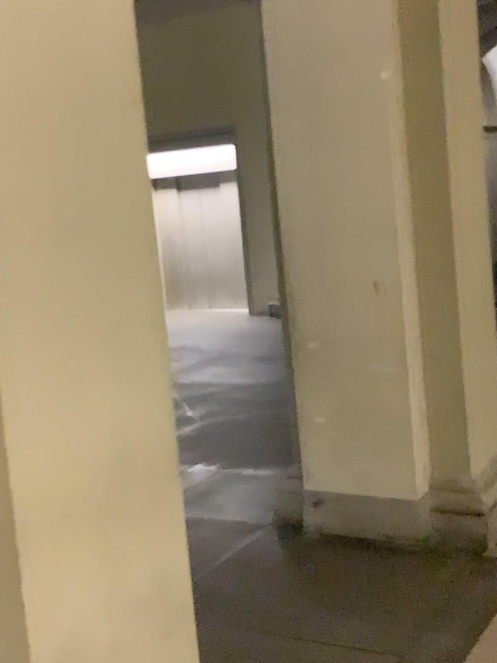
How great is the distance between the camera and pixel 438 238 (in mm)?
4127

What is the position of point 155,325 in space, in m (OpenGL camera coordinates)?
(-0.21, 0.01, -2.17)

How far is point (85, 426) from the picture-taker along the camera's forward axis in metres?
1.97

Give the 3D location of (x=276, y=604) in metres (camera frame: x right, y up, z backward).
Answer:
(0.11, -1.06, -3.68)

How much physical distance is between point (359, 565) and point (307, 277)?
1249 millimetres

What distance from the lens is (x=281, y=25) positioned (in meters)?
4.00

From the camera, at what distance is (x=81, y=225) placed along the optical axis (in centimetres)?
197

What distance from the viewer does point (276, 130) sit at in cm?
410

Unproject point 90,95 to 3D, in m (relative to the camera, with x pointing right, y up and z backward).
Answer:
(-0.34, 0.50, -1.99)

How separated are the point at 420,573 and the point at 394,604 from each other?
31cm

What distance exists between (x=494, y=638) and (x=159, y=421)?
165 centimetres

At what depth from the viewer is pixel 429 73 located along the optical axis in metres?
3.96

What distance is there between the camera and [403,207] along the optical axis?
13.0 ft

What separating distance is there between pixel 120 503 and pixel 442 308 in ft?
8.06

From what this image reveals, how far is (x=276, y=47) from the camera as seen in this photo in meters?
4.03

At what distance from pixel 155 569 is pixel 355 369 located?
2.10 metres

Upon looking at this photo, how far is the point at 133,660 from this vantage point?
6.90ft
